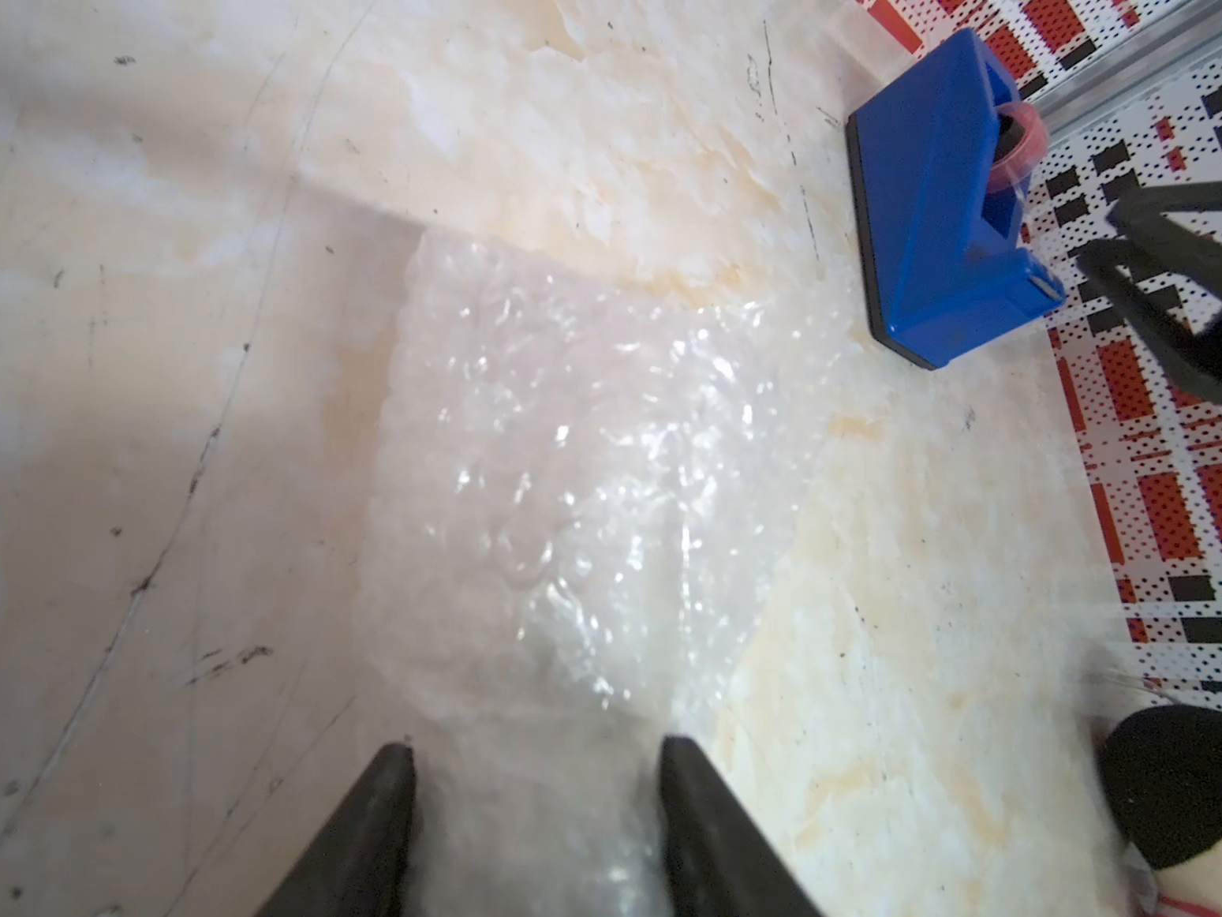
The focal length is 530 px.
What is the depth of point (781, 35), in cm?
31.4
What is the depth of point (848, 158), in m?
0.32
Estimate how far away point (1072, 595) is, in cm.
36.1
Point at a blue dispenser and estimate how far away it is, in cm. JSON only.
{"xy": [954, 281], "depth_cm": 26.2}
